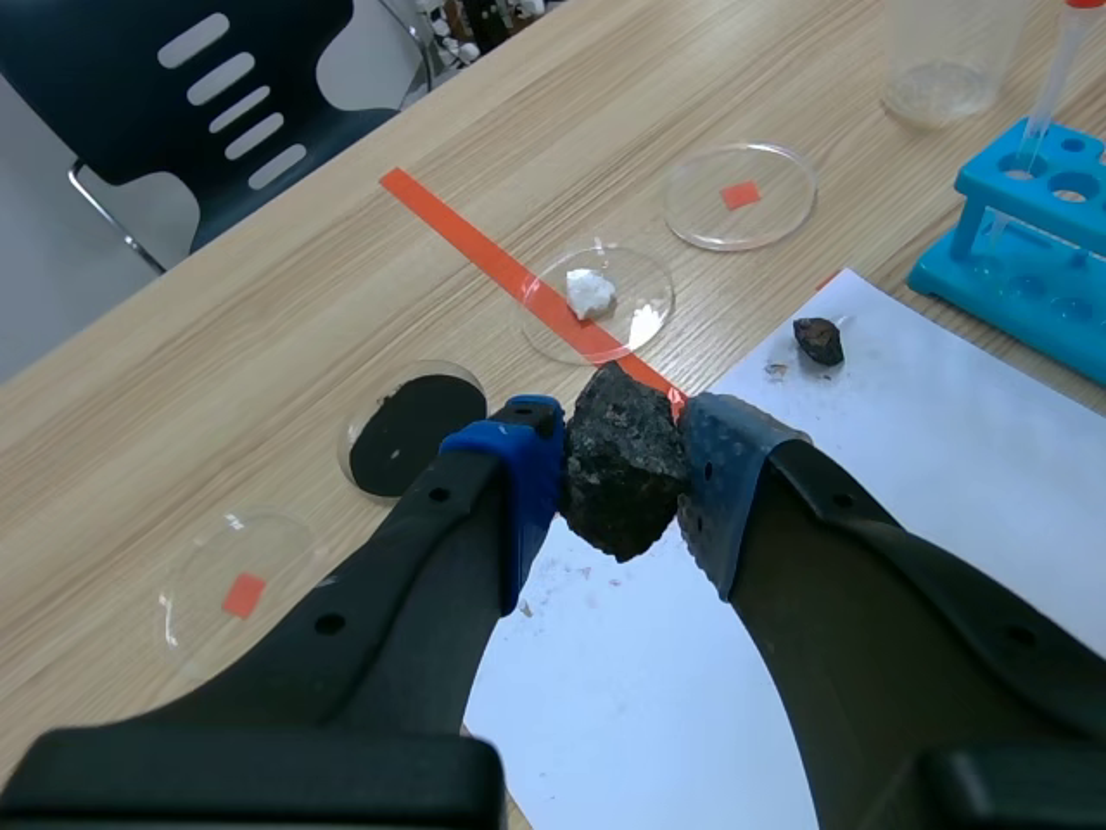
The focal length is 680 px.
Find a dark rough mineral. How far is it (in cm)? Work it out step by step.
Location: (819, 338)
Opposite edges: (814, 319), (823, 363)
Size in the image = √((823 - 814)² + (363 - 319)²) = 45 px
Real size ≈ 2.2 cm
Distance = focal length × real size / size in the image = 680 × 2.2 / 45 = 33.2 cm
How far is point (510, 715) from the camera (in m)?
0.29
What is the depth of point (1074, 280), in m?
0.32
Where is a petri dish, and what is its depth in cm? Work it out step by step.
Location: (735, 197)
Opposite edges: (664, 197), (814, 197)
Size in the image = 814 - 664 = 150 px
Real size ≈ 9.2 cm
Distance = focal length × real size / size in the image = 680 × 9.2 / 150 = 41.7 cm
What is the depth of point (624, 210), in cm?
44.2
